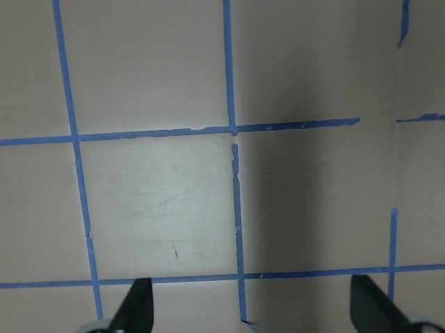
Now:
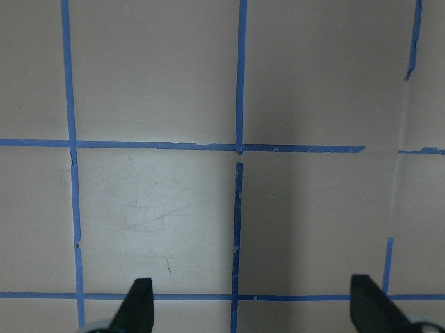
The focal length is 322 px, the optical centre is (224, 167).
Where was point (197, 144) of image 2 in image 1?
[192, 129]
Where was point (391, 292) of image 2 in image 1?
[398, 263]
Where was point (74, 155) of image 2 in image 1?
[77, 149]
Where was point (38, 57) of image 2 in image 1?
[35, 59]
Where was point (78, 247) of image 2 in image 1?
[89, 236]
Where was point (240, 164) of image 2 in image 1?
[236, 146]
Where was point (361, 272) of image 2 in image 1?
[367, 245]
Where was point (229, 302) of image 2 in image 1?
[236, 281]
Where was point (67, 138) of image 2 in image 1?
[69, 133]
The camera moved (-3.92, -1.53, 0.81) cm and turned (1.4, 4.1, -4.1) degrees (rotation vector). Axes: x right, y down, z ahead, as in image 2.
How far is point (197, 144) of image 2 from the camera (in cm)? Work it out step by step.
Same point in image 1: (192, 129)
Lens distortion: small
With the camera's turn undone = (192, 129) rotated by (-1.4, -4.1, 4.1) degrees = (171, 134)
Shift in x = 171 - 197 = -26 px
Pixels from centre = 171 - 224 = -53 px
Depth = (focal length · move right - pixels from centre · move ahead) / shift = (322 · (-3.92) - (-53) · 0.81) / (-26) = (-1262.24 - (-42.93)) / (-26) = -1219.31 / (-26) = 46.9 cm
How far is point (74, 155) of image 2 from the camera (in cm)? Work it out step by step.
Same point in image 1: (77, 149)
Lens distortion: small
With the camera's turn undone = (77, 149) rotated by (-1.4, -4.1, 4.1) degrees = (50, 145)
Shift in x = 50 - 74 = -24 px
Pixels from centre = 50 - 224 = -174 px
Depth = (focal length · move right - pixels from centre · move ahead) / shift = (322 · (-3.92) - (-174) · 0.81) / (-24) = (-1262.24 - (-140.94)) / (-24) = -1121.3 / (-24) = 46.7 cm
